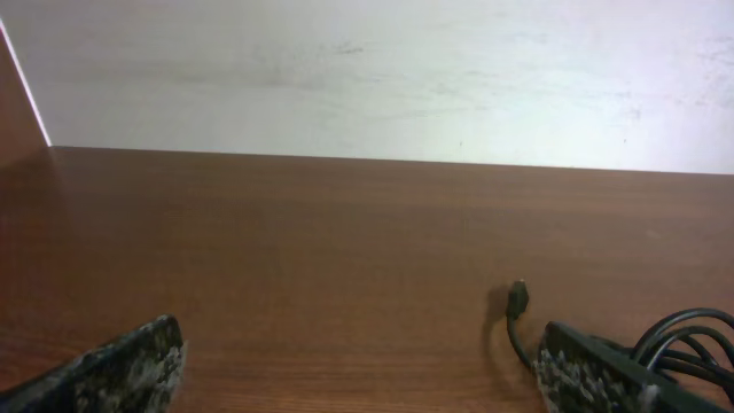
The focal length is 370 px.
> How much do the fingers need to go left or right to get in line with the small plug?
Something like 13.8 centimetres right.
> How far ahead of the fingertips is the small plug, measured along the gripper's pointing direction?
That'd be 19.6 centimetres.
